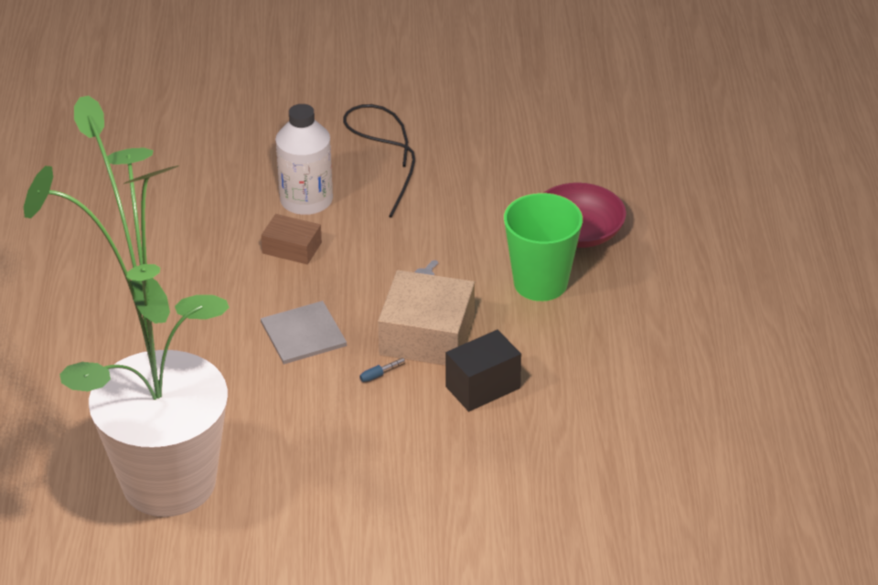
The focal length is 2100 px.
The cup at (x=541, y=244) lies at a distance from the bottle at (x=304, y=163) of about 0.32 m.
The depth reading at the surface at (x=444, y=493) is 2.17 m.
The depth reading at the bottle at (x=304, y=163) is 2.45 m.
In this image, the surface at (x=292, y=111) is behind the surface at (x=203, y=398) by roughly 0.35 m.
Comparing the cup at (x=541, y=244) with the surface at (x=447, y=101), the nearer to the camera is the cup at (x=541, y=244).
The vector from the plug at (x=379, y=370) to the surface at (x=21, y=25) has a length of 0.84 m.
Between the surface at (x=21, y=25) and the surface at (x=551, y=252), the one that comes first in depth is the surface at (x=551, y=252).
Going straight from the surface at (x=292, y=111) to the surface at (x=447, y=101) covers 0.29 m.
